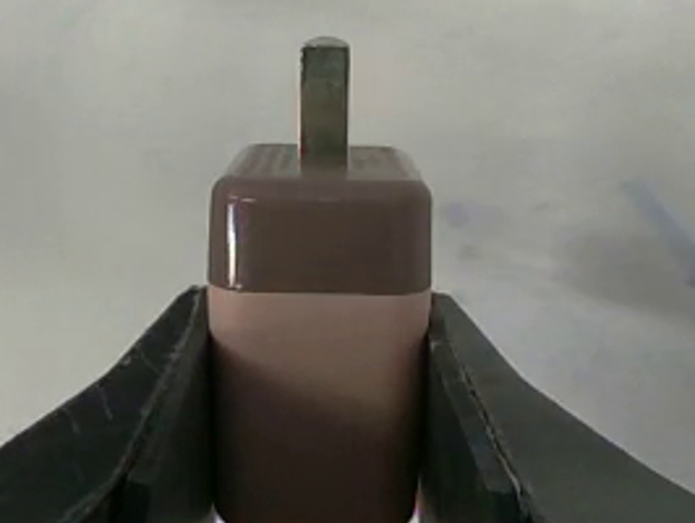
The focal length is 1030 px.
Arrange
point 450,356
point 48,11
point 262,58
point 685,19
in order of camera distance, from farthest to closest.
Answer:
point 48,11 → point 262,58 → point 685,19 → point 450,356

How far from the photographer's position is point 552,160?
0.207 meters

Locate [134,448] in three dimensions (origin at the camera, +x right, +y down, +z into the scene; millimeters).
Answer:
(-18, 16, 89)

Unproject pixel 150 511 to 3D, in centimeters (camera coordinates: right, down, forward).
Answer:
(-1.4, 1.8, 7.4)

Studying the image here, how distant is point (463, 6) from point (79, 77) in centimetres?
11.3

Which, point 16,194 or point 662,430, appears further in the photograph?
point 16,194

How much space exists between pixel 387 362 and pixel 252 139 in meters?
0.133

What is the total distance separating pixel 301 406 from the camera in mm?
118

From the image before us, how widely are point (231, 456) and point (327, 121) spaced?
0.179 feet

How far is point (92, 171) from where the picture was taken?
0.273 meters

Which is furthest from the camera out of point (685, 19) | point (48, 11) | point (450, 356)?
point (48, 11)

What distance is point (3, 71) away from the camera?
0.286m

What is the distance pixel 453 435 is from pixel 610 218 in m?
0.120

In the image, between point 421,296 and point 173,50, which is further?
point 173,50

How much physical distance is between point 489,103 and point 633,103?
0.098ft

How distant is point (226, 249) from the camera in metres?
0.118

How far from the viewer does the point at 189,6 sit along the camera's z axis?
24.9cm

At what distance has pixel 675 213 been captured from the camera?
19.6 centimetres

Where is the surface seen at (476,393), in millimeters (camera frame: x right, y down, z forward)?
(13, 13, 102)

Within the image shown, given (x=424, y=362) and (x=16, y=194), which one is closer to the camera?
(x=424, y=362)

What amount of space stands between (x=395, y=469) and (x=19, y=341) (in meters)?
0.232

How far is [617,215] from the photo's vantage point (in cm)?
20.1

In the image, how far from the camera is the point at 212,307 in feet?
0.397
